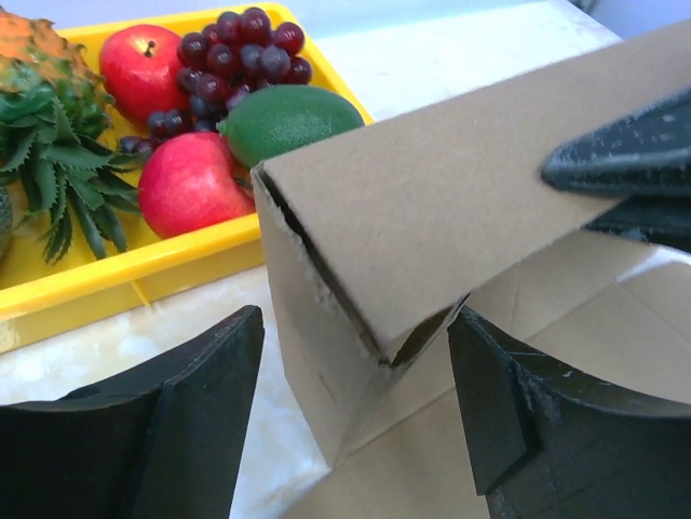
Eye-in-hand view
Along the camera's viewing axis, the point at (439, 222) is 10 centimetres out.
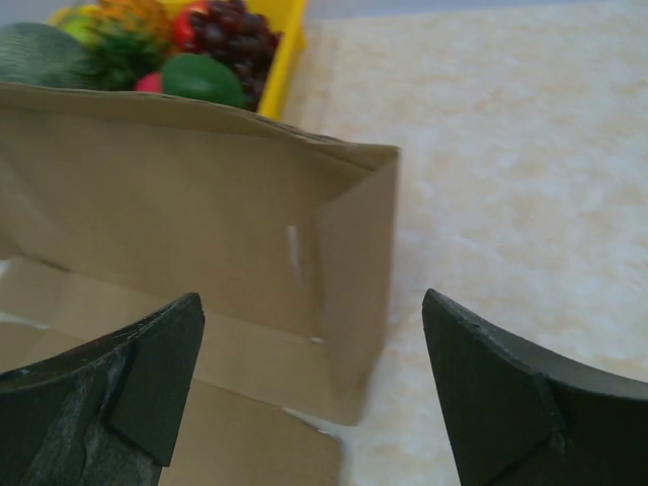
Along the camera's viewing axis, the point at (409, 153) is 41 centimetres out.
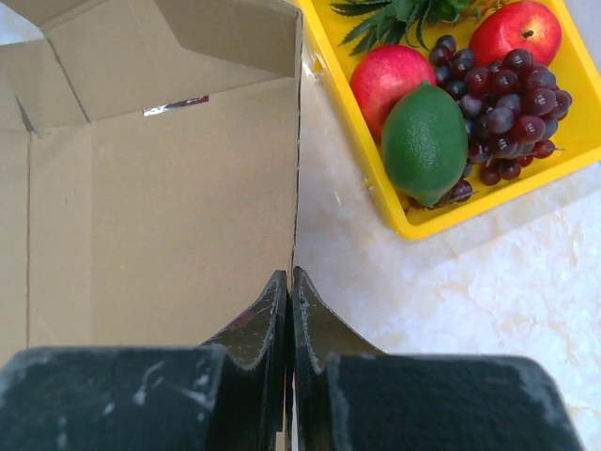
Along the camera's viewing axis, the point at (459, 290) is 37 centimetres out.
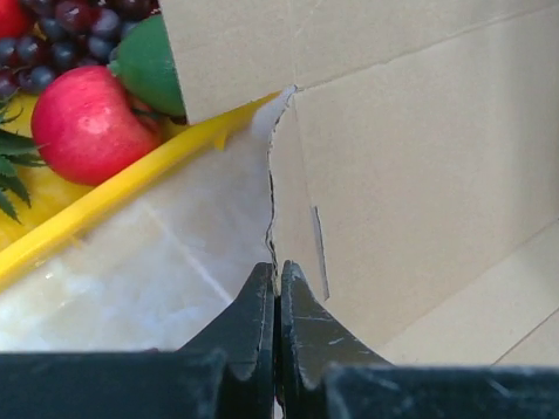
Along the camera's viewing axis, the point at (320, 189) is 23 centimetres out.
